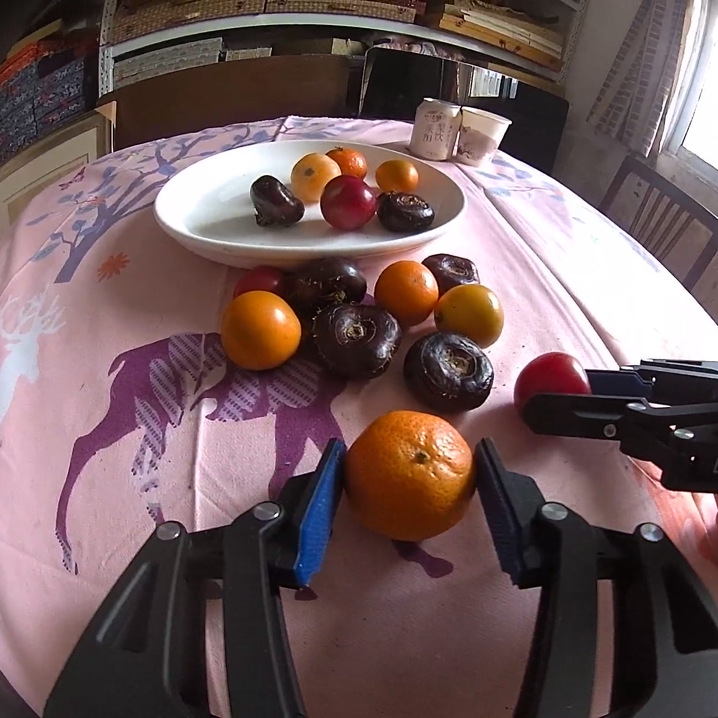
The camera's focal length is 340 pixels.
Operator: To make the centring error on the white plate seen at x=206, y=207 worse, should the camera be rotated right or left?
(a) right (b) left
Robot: a
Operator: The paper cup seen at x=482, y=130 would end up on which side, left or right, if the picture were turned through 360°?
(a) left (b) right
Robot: b
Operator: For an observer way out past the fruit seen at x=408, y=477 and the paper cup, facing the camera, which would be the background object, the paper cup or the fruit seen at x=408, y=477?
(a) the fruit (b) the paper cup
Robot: a
